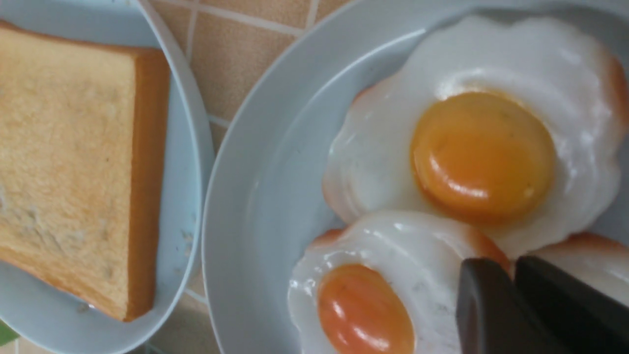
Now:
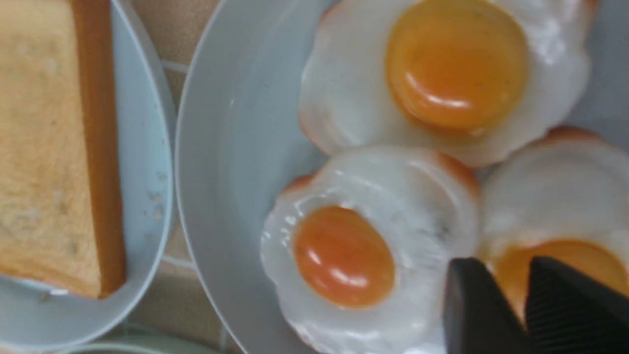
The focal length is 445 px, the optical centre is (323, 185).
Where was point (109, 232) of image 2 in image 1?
[143, 262]
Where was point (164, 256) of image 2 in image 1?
[187, 290]
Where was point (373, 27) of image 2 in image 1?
[402, 112]
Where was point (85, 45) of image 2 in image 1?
[143, 95]
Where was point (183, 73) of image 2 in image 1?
[225, 128]
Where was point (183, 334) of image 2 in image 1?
out of view
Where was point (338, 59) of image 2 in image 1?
[366, 137]
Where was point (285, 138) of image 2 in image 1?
[310, 201]
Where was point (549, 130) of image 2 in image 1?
[570, 236]
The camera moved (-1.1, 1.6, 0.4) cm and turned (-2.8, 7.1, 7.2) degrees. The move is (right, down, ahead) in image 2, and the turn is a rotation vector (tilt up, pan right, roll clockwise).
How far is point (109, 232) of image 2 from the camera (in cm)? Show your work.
Same point in image 1: (143, 262)
Lens distortion: small
With the camera's turn undone = (143, 262) rotated by (2.8, -7.1, -7.2) degrees = (88, 270)
Shift in y = 270 − 232 = 38 px
Pixels from centre = 270 − 185 = 85 px
Depth = (focal length × move down − pixels from centre × move ahead) / shift = (445 × 1.6 − 85 × 0.4) / 38 = (712 − 34) / 38 = 678 / 38 = 17.8 cm
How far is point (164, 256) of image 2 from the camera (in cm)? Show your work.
Same point in image 1: (187, 290)
Lens distortion: small
With the camera's turn undone = (187, 290) rotated by (2.8, -7.1, -7.2) degrees = (140, 292)
Shift in y = 292 − 256 = 36 px
Pixels from centre = 292 − 185 = 107 px
Depth = (focal length × move down − pixels from centre × move ahead) / shift = (445 × 1.6 − 107 × 0.4) / 36 = (712 − 42.8) / 36 = 669.2 / 36 = 18.6 cm
